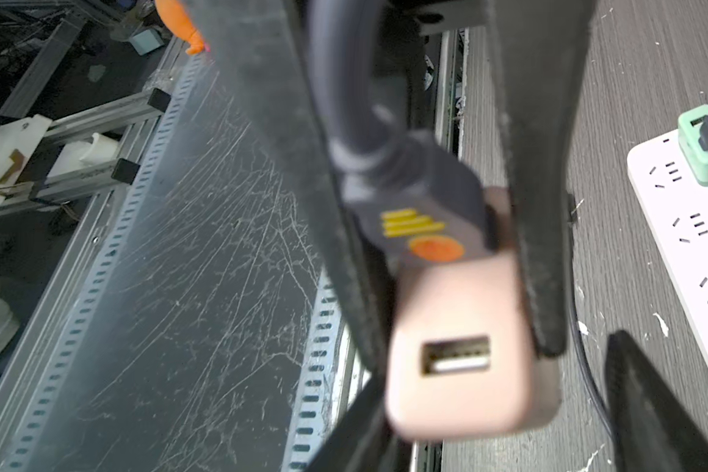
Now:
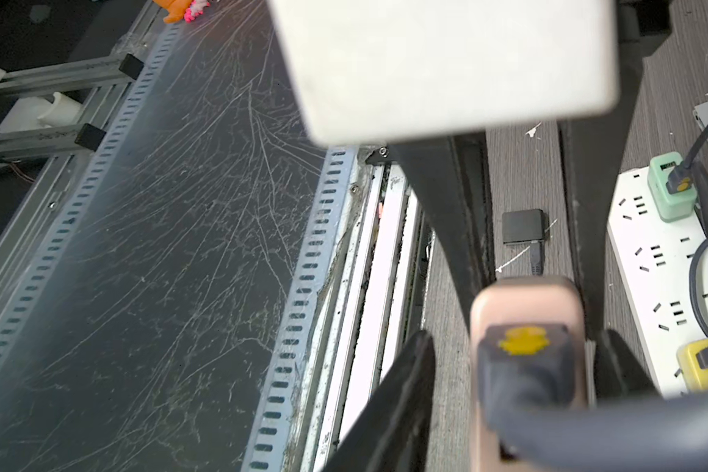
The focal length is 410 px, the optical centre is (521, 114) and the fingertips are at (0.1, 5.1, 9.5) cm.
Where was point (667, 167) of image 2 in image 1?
[698, 122]
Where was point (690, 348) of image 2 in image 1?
out of view
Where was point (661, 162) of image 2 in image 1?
[691, 117]
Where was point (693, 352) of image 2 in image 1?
out of view
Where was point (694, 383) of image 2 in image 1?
out of view
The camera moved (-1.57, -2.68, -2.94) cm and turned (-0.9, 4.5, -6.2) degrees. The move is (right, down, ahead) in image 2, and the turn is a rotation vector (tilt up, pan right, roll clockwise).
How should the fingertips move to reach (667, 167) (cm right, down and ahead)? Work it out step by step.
Match in image 1: (698, 122)
Lens distortion: small, but non-square pixels can throw off triangulation
Estimated depth ≈ 33.2 cm
Right of the camera ≈ 11.8 cm
Down from the camera ≈ 4.0 cm
Offset = (right, down, depth) - fingertips = (11.8, 4.0, 33.2) - (0.1, 5.1, 9.5) = (11.7, -1.1, 23.7) cm
Would closing now pinch that exact spot? no
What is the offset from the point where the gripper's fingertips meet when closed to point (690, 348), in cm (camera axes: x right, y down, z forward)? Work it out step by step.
Match in image 1: out of view, so can't triangulate
Estimated depth ≈ 27.0 cm
Right of the camera ≈ 11.2 cm
Down from the camera ≈ 14.4 cm
Offset = (right, down, depth) - fingertips = (11.2, 14.4, 27.0) - (0.1, 5.1, 9.5) = (11.1, 9.3, 17.5) cm
Would closing now pinch that exact spot? no
